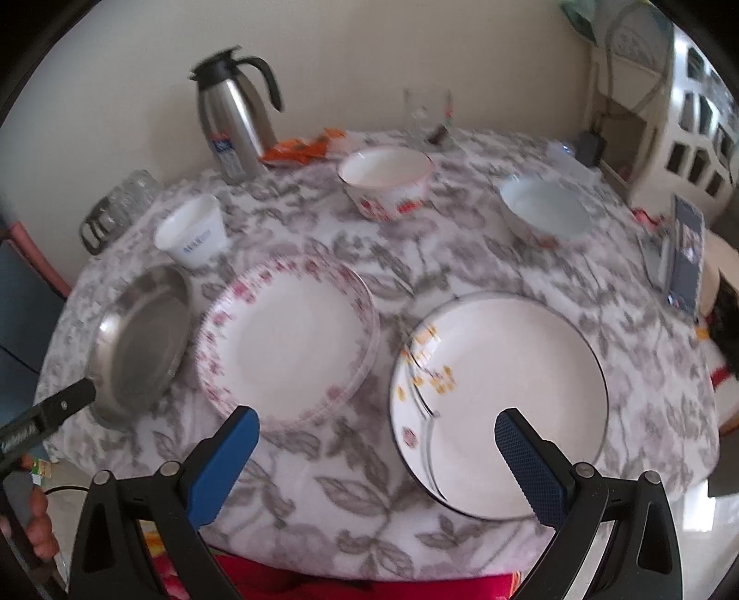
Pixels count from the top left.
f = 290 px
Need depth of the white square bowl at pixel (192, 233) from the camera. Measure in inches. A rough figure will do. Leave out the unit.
12
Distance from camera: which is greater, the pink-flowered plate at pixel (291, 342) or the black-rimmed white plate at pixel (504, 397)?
pink-flowered plate
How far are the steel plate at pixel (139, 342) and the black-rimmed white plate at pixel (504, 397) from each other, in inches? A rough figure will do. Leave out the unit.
17
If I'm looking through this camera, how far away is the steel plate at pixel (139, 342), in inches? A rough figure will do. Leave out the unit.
12
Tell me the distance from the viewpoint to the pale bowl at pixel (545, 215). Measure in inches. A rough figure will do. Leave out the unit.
11
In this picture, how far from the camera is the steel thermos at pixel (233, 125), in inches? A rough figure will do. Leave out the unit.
14
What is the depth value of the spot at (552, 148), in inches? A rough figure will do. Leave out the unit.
15
